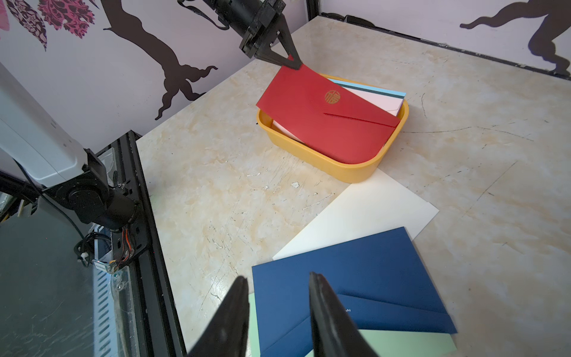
Q: If the photo is cropped starting at the lower edge, would the red envelope at column 324, row 123 be removed before the navy envelope at column 370, row 271?
A: no
Q: Would an arrow drawn from the gripper pointing toward the navy envelope at column 370, row 271 aim to the right or left?
A: right
Q: If your eyes travel up the frame, which of the red envelope at column 324, row 123 or the navy envelope at column 370, row 271 is the final one they meet?
A: the red envelope
Q: Suppose the picture were reflected as in a mirror. Where would the gripper sit relative to the red envelope at column 324, row 123, left or right?
A: right
